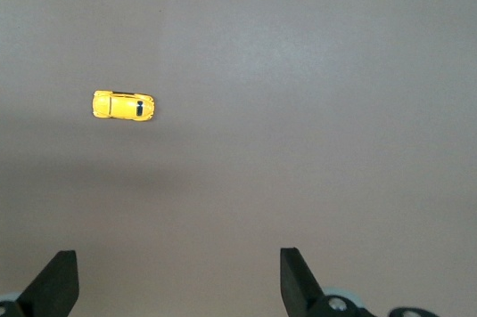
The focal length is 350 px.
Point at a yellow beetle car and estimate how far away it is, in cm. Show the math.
Location: (135, 107)
Edges: (92, 103), (154, 108)
Size in the image = √((154 − 92)² + (108 − 103)²) = 62 px
True size ≈ 10.2 cm
Depth = focal length × true size ÷ size in the image = 350 × 10.2 ÷ 62 = 57.6 cm
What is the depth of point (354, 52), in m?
0.596
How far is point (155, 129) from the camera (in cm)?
61.6
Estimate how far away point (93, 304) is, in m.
0.660
